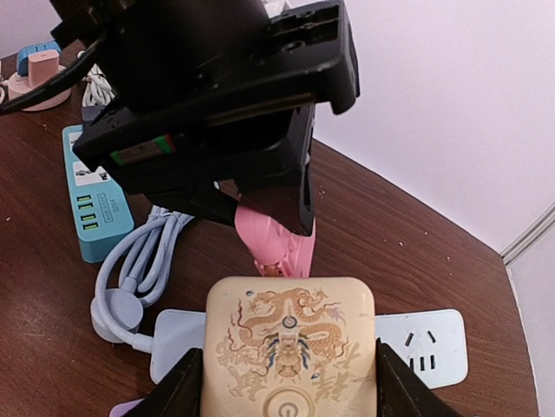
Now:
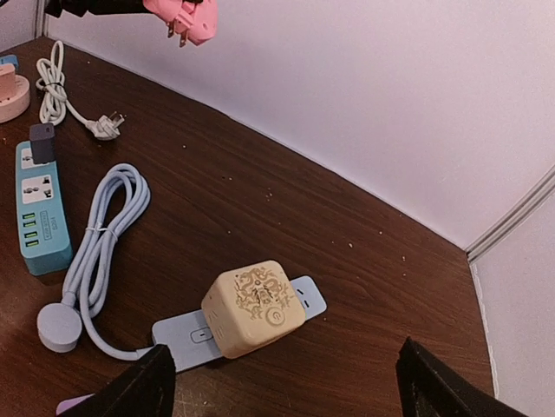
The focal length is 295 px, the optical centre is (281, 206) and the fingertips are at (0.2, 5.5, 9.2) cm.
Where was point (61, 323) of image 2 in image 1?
[120, 309]
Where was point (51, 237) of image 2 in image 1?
[112, 220]
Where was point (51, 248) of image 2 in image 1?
[113, 231]
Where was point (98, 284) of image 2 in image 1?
[154, 271]
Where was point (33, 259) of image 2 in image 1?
[91, 243]
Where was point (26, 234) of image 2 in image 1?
[82, 217]
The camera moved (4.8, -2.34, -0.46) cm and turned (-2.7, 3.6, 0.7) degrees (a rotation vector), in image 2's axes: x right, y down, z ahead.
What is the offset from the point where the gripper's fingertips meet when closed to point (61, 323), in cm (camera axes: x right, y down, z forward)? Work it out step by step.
In image 1: (120, 309)
Lens distortion: too large to triangulate
Depth by eye ≈ 16.3 cm
Right of the camera ≈ -16.3 cm
Down from the camera ≈ 8.6 cm
Offset = (right, down, depth) - fingertips = (-16.3, 8.6, 16.3) - (0.2, 5.5, 9.2) = (-16.5, 3.1, 7.1) cm
If I closed now, would that point be between the fingertips? no
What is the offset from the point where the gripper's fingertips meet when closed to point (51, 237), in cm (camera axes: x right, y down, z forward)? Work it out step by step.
In image 1: (112, 220)
Lens distortion: too large to triangulate
Depth by eye ≈ 20.3 cm
Right of the camera ≈ -20.2 cm
Down from the camera ≈ 2.7 cm
Offset = (right, down, depth) - fingertips = (-20.2, 2.7, 20.3) - (0.2, 5.5, 9.2) = (-20.4, -2.8, 11.1) cm
If I closed now, would that point be between the fingertips? no
